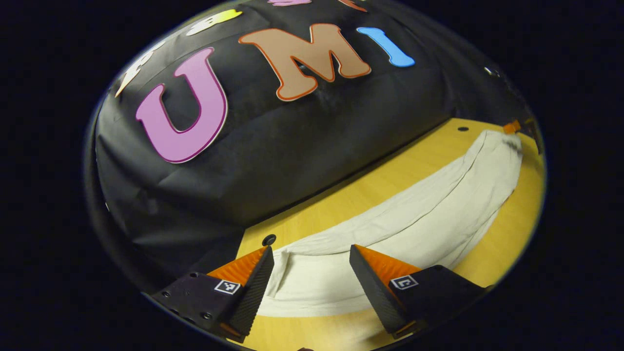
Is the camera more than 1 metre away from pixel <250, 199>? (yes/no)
no

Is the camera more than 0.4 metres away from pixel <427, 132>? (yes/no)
yes

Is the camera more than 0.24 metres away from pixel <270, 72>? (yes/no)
yes

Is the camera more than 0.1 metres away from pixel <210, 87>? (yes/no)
yes

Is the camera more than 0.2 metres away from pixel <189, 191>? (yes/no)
yes

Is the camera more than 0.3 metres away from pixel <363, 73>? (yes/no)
yes

